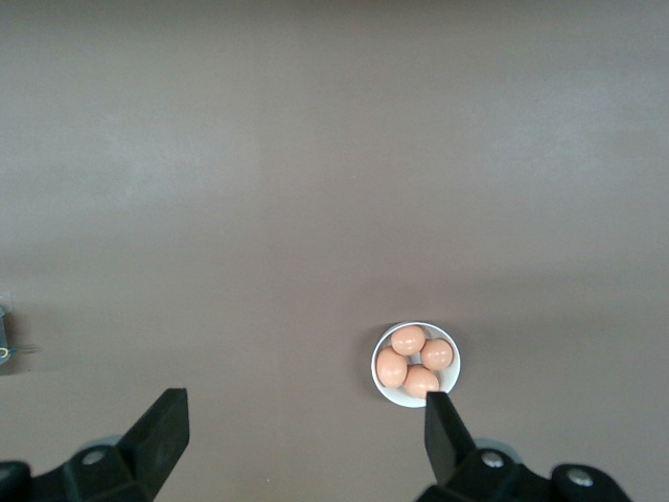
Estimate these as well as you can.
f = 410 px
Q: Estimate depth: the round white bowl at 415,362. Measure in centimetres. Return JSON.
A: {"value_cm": 55.8}
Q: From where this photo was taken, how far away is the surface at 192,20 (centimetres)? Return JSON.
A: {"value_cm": 52.6}
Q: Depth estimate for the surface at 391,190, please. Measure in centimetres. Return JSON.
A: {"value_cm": 55.2}
